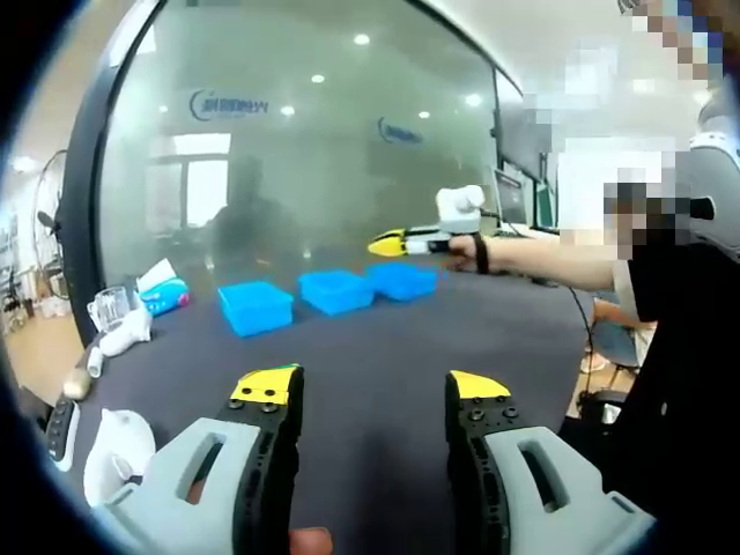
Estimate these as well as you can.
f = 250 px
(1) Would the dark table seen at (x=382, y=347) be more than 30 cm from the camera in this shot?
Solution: yes
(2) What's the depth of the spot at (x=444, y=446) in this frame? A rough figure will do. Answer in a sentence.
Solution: The distance from the camera to the spot at (x=444, y=446) is 17 cm.
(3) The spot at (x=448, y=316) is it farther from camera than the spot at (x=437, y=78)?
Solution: no
